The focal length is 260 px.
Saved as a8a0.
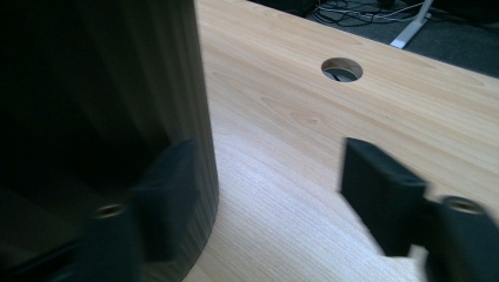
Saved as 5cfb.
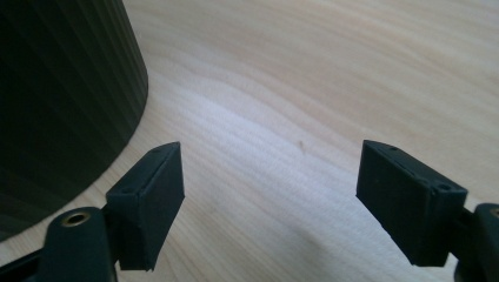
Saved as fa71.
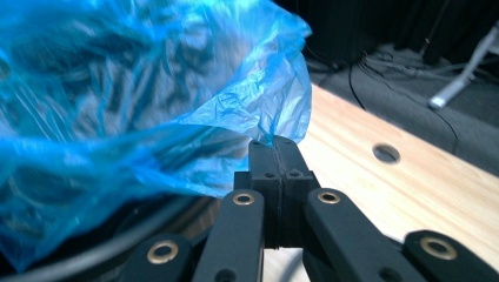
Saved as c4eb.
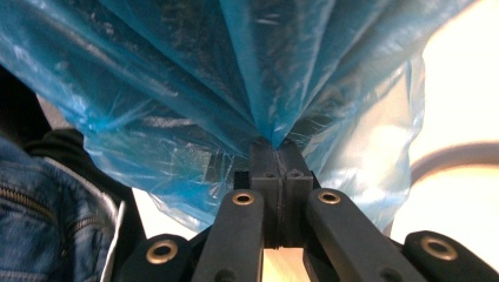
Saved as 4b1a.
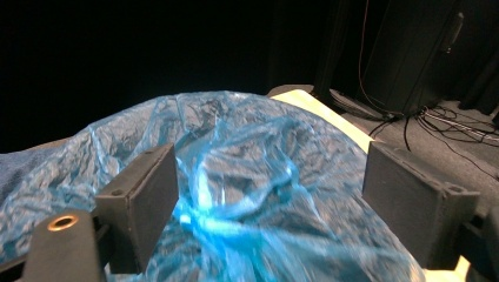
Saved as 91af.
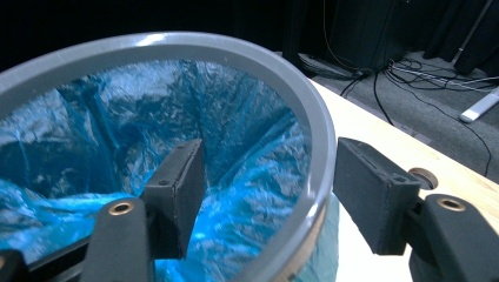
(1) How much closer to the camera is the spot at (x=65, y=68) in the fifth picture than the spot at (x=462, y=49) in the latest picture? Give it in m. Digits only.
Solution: 0.723
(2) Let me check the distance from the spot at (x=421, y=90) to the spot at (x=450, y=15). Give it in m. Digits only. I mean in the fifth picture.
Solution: 0.455
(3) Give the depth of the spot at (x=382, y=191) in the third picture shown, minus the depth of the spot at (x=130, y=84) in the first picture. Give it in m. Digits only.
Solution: 0.352
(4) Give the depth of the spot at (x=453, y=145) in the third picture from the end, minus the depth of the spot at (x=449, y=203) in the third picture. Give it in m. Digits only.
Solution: -0.170
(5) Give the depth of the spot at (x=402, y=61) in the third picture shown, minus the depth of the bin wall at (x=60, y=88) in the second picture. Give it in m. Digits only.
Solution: 1.834
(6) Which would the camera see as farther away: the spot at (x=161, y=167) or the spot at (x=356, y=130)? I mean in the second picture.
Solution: spot at (x=356, y=130)
